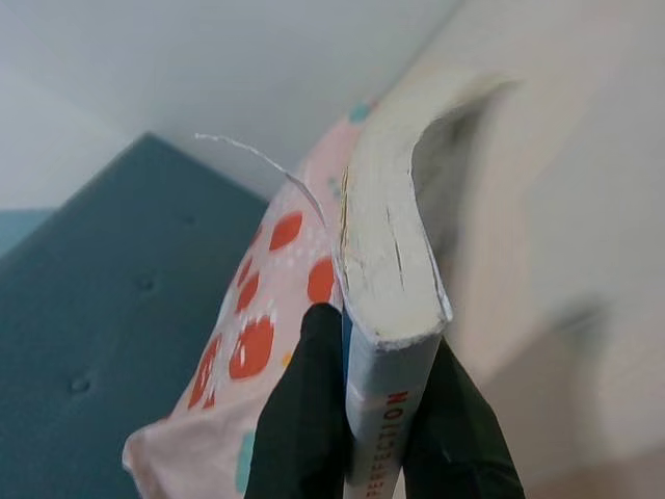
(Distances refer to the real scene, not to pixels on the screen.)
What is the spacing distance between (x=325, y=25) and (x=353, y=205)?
902 mm

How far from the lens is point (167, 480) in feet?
1.396

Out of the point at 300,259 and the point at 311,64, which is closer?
the point at 300,259

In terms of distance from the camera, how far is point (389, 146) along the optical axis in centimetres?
8.5

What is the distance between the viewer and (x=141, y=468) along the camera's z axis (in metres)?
0.439

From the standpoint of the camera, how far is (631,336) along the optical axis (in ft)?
0.784

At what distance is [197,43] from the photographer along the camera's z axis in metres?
0.887

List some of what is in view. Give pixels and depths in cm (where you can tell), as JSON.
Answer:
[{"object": "padded teal fabric headboard", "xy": [94, 342]}, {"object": "paperback book", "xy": [391, 311], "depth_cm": 6.0}]

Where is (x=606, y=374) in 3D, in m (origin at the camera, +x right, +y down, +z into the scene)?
(0.154, 0.072, 0.240)

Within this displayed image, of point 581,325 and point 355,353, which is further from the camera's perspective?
point 581,325

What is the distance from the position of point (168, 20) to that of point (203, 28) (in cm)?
6.8

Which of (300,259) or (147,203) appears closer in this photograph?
(300,259)

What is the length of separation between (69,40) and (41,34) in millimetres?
52

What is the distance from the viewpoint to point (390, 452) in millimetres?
75

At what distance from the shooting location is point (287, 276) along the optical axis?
0.498m

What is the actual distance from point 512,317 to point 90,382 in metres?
0.593

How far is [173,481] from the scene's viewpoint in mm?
422

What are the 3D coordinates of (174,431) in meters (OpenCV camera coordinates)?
(-0.163, 0.186, 0.427)
